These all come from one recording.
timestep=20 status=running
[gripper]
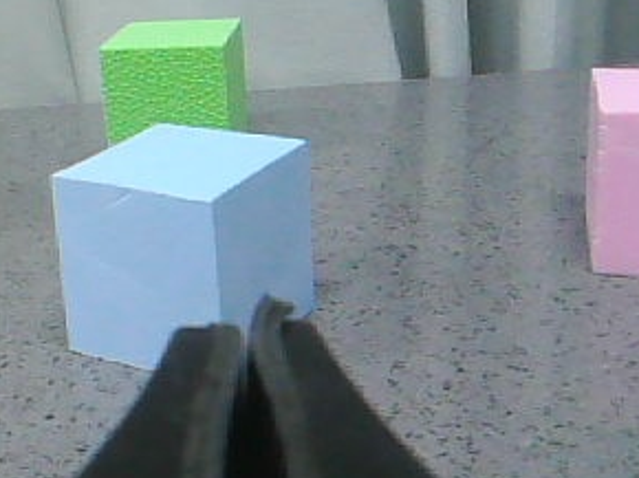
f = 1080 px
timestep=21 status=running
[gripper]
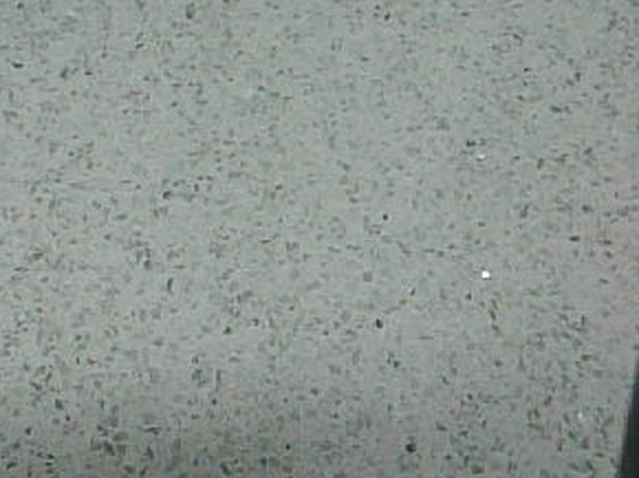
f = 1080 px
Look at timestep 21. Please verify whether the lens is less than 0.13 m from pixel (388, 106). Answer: No.
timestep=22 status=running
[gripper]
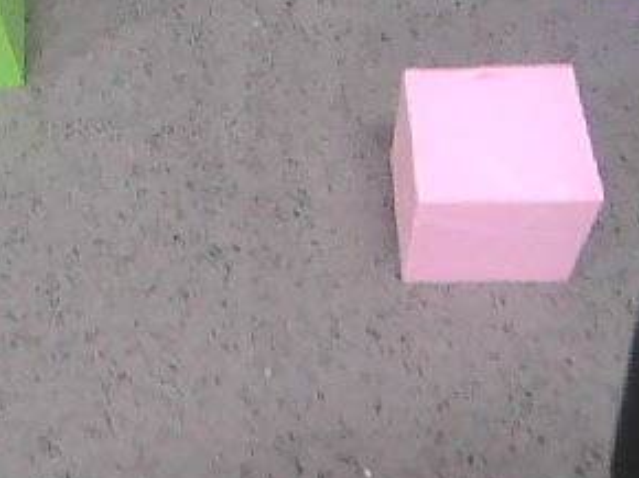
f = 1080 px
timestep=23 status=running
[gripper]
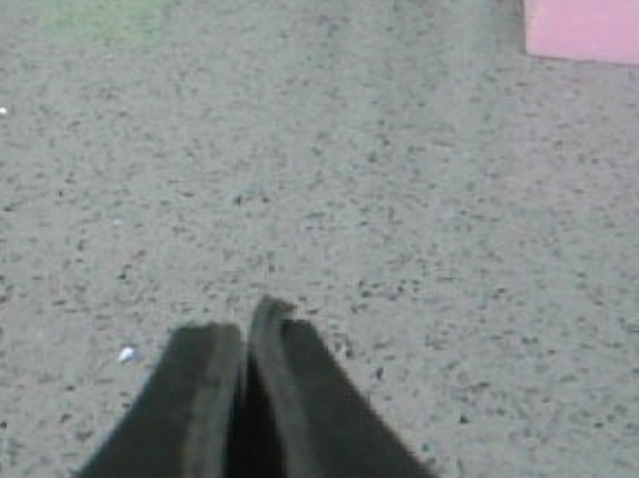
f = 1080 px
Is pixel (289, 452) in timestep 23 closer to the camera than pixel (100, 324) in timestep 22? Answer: Yes.
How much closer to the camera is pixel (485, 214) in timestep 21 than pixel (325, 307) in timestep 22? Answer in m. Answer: 0.097 m.
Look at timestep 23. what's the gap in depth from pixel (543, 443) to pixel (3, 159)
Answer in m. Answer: Roughly 0.078 m.
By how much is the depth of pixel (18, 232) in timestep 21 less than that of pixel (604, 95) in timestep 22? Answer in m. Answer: 0.178 m.
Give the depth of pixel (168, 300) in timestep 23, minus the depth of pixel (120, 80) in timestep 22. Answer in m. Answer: -0.221 m.
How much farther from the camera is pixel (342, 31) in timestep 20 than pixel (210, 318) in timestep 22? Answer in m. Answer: 0.232 m.
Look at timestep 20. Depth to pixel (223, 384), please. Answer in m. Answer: Roughly 0.107 m.
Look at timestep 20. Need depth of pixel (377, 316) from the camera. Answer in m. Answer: Roughly 0.367 m.
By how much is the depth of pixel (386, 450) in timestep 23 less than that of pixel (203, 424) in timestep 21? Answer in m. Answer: 0.183 m.
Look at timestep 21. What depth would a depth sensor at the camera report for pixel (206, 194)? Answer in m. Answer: Roughly 0.304 m.
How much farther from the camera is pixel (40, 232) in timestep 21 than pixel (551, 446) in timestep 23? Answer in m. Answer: 0.072 m.
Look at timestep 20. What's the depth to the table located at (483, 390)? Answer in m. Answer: Roughly 0.321 m.
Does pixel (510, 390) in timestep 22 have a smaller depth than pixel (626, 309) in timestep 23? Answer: No.
